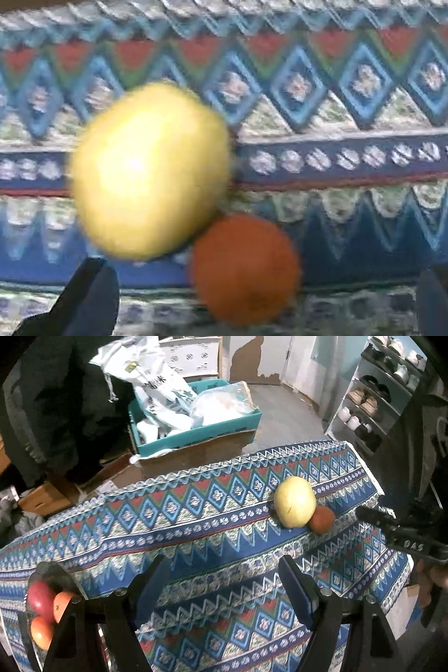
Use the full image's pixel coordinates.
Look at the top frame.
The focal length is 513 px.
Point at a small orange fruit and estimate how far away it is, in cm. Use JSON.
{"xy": [246, 271], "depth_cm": 19.8}
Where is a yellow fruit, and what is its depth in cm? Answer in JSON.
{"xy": [153, 171], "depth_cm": 20.0}
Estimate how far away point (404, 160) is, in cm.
25.3
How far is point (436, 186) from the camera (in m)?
0.246
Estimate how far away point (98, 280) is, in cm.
10.6
